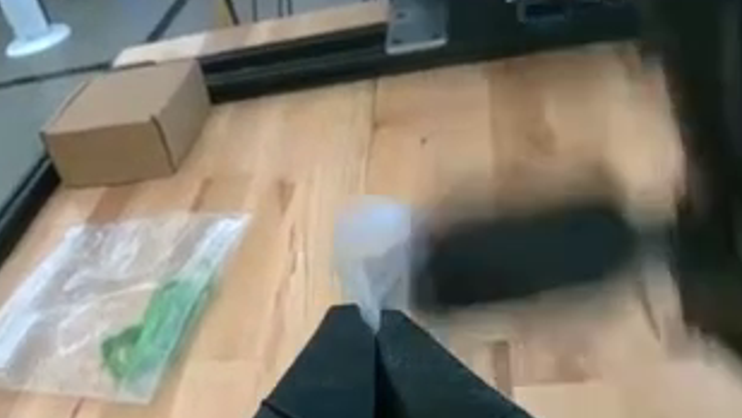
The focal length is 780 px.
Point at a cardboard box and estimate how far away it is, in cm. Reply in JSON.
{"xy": [128, 123], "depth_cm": 60.4}
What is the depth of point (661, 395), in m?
0.342
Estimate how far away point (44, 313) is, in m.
0.502
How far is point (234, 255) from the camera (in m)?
0.513
